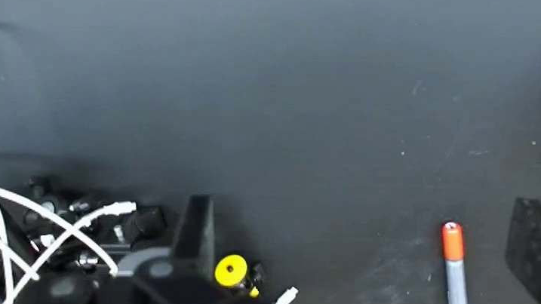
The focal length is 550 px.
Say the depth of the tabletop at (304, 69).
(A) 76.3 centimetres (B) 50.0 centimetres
(B) 50.0 centimetres
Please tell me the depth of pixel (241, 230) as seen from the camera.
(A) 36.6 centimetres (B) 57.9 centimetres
(B) 57.9 centimetres
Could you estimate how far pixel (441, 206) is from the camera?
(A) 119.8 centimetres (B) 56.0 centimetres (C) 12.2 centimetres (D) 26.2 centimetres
(B) 56.0 centimetres
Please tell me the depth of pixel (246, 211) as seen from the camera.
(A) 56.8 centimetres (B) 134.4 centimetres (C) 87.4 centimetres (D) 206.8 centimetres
(A) 56.8 centimetres
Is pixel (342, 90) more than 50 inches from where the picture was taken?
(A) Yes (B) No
(B) No
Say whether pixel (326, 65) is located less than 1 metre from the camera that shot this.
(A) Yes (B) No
(A) Yes
